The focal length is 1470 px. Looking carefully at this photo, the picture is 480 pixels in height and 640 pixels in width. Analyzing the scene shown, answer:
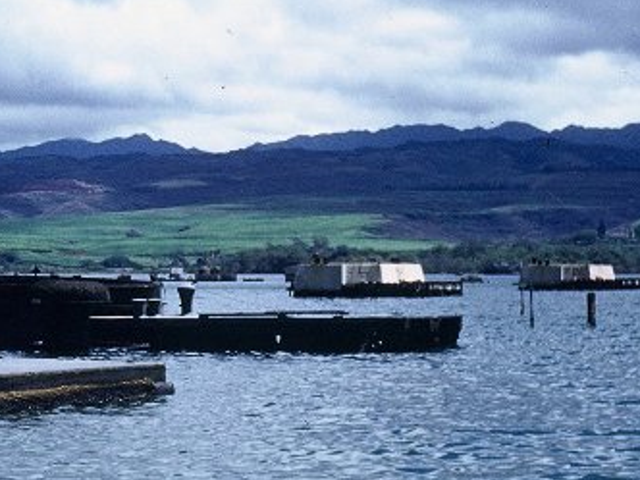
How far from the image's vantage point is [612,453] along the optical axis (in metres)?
30.6

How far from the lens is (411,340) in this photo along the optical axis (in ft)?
228

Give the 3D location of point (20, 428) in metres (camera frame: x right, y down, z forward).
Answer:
(-5.90, 3.73, 28.45)

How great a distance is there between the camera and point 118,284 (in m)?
69.8

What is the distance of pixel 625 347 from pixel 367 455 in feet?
181

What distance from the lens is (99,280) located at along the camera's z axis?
229 feet

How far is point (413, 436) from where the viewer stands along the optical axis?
3294 centimetres

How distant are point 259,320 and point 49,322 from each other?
9.53m

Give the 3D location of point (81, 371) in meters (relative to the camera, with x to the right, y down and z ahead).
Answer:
(-5.35, 2.95, 32.64)

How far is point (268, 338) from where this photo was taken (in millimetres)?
66055

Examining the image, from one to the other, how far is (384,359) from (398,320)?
4.05 metres

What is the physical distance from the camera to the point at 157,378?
36452mm

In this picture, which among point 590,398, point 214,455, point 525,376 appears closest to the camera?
point 214,455

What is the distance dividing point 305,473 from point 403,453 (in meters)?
4.03

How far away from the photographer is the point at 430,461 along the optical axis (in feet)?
92.8

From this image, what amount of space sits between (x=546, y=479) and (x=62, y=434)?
9.26 m

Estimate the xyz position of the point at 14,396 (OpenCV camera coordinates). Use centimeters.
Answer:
(-628, 322, 2975)

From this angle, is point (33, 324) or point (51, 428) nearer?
point (51, 428)

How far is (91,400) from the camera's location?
1305 inches

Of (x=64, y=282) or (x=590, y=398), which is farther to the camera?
(x=64, y=282)

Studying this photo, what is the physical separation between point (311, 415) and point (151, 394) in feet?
14.3

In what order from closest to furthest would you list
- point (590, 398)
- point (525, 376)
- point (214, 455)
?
point (214, 455) < point (590, 398) < point (525, 376)

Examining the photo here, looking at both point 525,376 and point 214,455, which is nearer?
point 214,455
